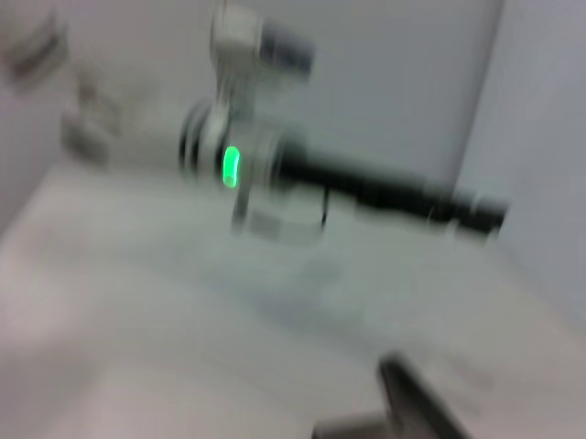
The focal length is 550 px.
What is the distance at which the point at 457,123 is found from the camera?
2.570 feet

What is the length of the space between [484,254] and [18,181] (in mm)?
650

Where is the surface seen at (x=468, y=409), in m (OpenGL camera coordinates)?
(0.134, -0.150, -0.444)

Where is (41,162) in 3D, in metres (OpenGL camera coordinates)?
(-0.364, 0.083, -0.791)

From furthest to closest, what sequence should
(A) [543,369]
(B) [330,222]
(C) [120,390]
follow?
1. (B) [330,222]
2. (A) [543,369]
3. (C) [120,390]

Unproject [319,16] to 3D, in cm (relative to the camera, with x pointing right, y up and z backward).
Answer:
(2.5, 25.8, -69.9)

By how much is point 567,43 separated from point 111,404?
557 millimetres

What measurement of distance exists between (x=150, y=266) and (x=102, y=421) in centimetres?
18.6

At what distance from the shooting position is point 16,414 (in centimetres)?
35.7

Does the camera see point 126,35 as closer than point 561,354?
No

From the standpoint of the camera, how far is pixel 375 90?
2.467 ft

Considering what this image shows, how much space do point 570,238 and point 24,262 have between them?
0.532 metres

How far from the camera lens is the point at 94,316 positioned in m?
0.452

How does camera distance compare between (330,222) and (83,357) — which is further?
(330,222)

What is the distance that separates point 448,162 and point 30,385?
62.3 cm

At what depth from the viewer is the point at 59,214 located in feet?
1.898

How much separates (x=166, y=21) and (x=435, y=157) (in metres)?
0.412

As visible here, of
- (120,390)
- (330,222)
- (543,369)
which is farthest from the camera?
(330,222)

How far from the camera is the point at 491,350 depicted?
50.8 centimetres

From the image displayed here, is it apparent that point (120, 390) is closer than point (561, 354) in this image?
Yes

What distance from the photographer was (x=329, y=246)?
614 millimetres

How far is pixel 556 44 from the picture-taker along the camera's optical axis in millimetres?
609

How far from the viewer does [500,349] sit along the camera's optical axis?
20.13 inches
